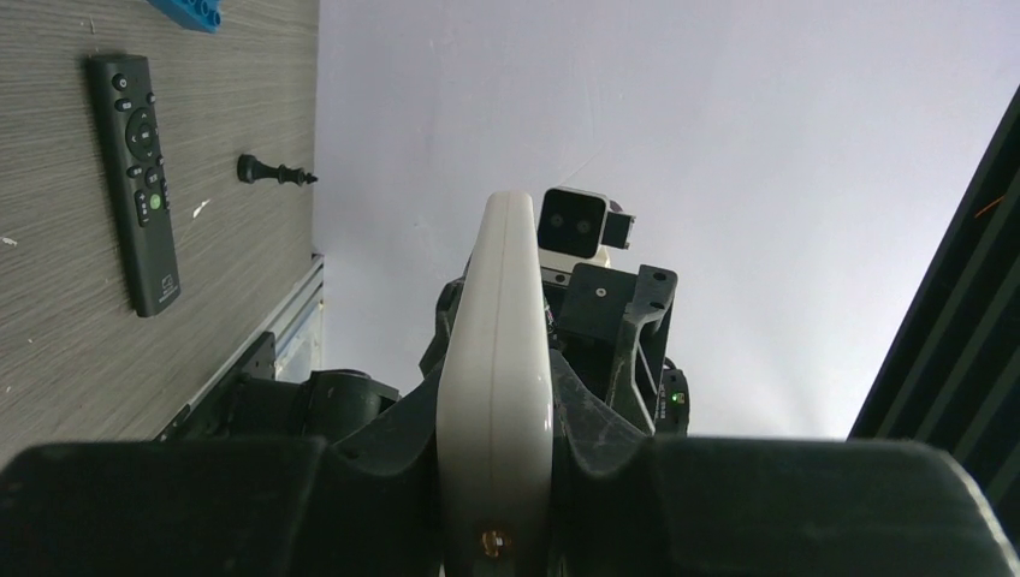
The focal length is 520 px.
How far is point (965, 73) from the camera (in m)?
0.694
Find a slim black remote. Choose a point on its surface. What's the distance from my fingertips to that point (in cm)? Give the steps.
Where the fingertips would meet: at (498, 354), depth ≈ 14.9 cm
Slim black remote: at (118, 72), depth ≈ 26.7 cm
Ahead = object depth - fingertip depth = 26.7 - 14.9 = 11.8 cm
Right of the fingertips ≈ -20.0 cm
Down from the fingertips ≈ -13.1 cm
Total distance = √(ahead² + right² + down²) = √(11.8² + (-20.0)² + (-13.1)²) = 26.7 cm
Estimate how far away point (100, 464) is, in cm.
3.3
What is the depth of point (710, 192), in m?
0.738
